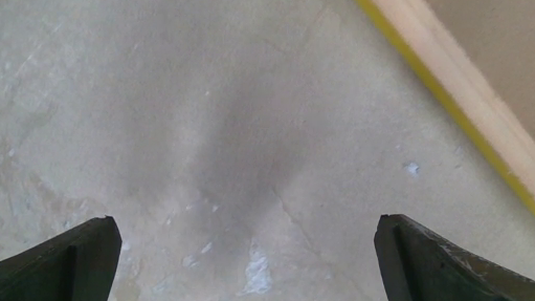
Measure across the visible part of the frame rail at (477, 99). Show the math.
Physical size ≈ 2.1 cm
Opposite edges: (454, 119), (491, 88)
Apparent size = √((491 − 454)² + (119 − 88)²) = 48 px
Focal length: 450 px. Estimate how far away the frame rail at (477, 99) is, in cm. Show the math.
Distance from the camera = focal length × physical size / apparent size = 450 × 2.1 / 48 = 19.7 cm
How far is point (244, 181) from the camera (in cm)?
20.0
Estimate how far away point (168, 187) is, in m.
0.198
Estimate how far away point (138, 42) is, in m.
0.180
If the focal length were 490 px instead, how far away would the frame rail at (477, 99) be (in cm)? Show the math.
Distance from the camera = focal length × physical size / apparent size = 490 × 2.1 / 48 = 21.4 cm
